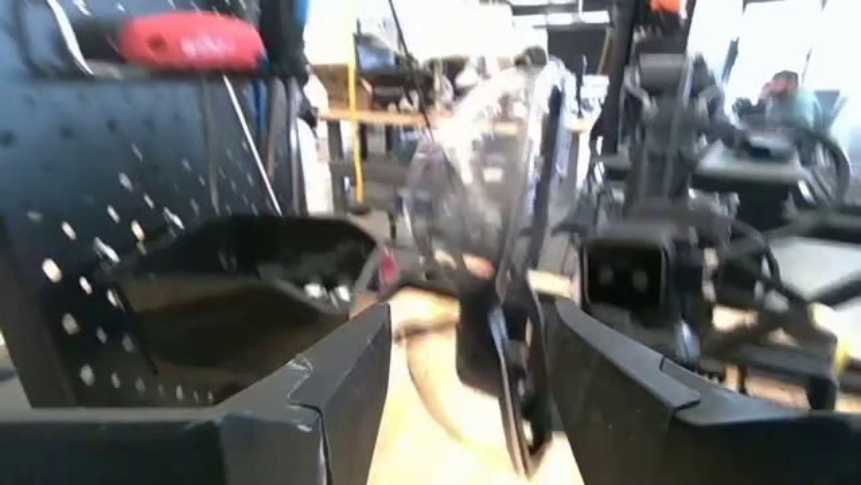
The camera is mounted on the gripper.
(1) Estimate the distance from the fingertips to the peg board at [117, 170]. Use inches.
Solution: 7.7
